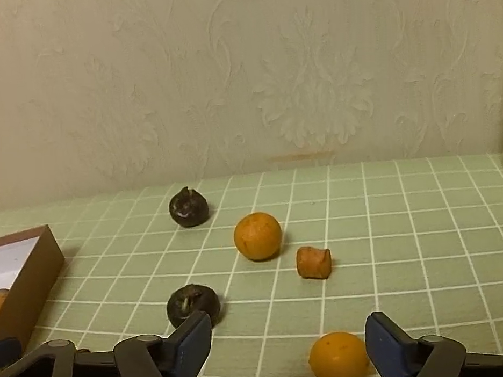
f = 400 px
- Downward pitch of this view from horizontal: 27 deg
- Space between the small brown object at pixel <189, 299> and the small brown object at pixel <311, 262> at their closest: 6.2 cm
